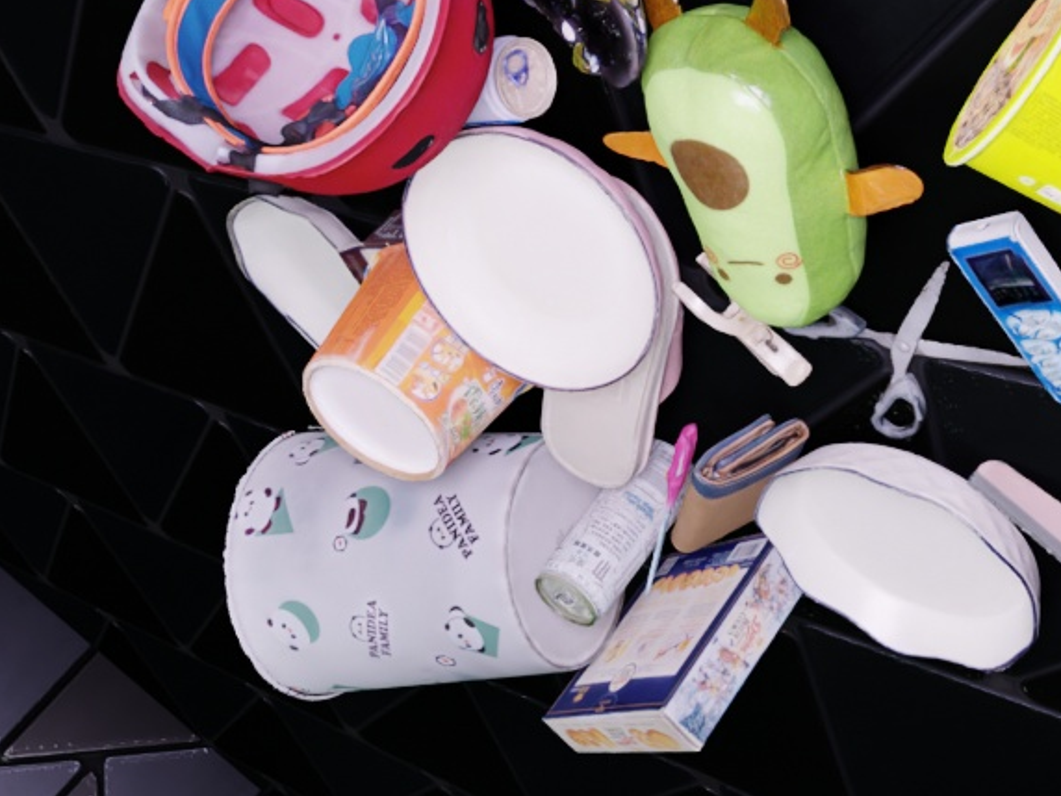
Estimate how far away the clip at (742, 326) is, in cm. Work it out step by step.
Edge pixels: (677, 280), (807, 377)
Real size across the line of sight ≈ 10.4 cm
Size in the image = √((807 - 677)² + (377 - 280)²) = 162 px
Focal length ≈ 1700 px
Distance from the camera = focal length · real size / size in the image = 1700 · 10.4 / 162 = 109.1 cm
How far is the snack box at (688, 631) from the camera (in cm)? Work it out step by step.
Edge pixels: (764, 537), (593, 754)
Real size across the line of sight ≈ 21.2 cm
Size in the image = √((764 - 593)² + (754 - 537)²) = 276 px
Distance from the camera = focal length · real size / size in the image = 1700 · 21.2 / 276 = 130.6 cm
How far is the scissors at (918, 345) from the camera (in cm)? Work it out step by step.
Edge pixels: (789, 330), (1026, 365)
Real size across the line of sight ≈ 14.7 cm
Size in the image = √((1026 - 789)² + (365 - 330)²) = 240 px
Distance from the camera = focal length · real size / size in the image = 1700 · 14.7 / 240 = 104.1 cm
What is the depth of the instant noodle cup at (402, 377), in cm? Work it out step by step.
Edge pixels: (340, 314), (470, 444)
Real size across the line of sight ≈ 13.2 cm
Size in the image = √((470 - 340)² + (444 - 314)²) = 184 px
Distance from the camera = focal length · real size / size in the image = 1700 · 13.2 / 184 = 122.0 cm
